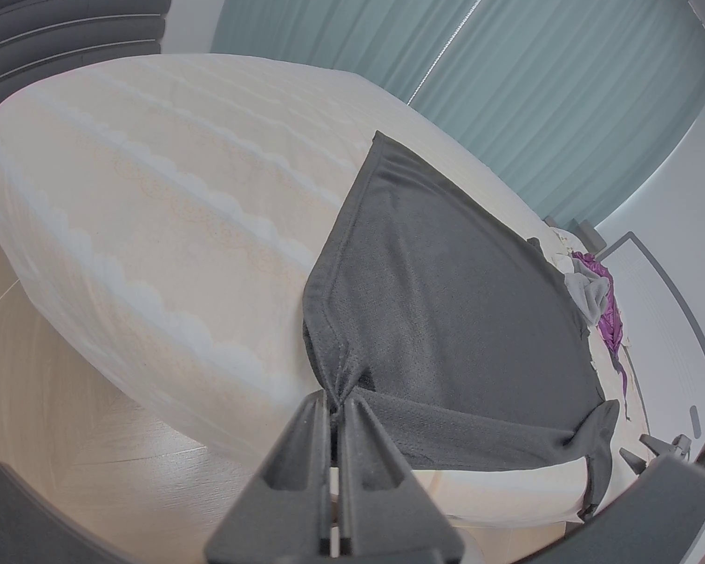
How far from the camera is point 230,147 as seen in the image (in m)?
0.171

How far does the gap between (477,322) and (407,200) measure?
15.4 cm

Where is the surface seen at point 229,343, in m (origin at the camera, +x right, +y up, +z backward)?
(-0.059, -0.030, -0.107)

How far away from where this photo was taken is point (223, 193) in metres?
0.143

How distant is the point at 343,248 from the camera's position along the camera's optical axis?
0.567ft

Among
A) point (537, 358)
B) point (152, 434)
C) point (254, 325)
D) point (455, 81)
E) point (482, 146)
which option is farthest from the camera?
point (482, 146)

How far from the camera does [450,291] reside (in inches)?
8.10

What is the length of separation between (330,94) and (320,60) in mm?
1362

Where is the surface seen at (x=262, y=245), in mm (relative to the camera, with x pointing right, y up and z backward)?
(-54, 22, -140)

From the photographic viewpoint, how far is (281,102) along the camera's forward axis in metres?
0.289

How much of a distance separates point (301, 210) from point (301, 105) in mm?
265

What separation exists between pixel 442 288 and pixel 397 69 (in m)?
1.671

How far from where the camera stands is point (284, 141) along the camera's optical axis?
0.720ft

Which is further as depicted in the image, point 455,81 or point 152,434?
point 455,81

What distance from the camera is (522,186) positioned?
1.453 m

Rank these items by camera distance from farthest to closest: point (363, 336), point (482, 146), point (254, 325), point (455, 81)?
point (482, 146) → point (455, 81) → point (363, 336) → point (254, 325)

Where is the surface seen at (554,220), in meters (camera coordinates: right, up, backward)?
(1.581, 0.460, -1.537)

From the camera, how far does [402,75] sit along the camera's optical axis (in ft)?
3.971

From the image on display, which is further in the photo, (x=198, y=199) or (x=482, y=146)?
(x=482, y=146)

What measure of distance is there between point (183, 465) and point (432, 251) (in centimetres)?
53.5

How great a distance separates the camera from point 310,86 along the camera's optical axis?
419mm

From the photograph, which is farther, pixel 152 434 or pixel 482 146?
pixel 482 146
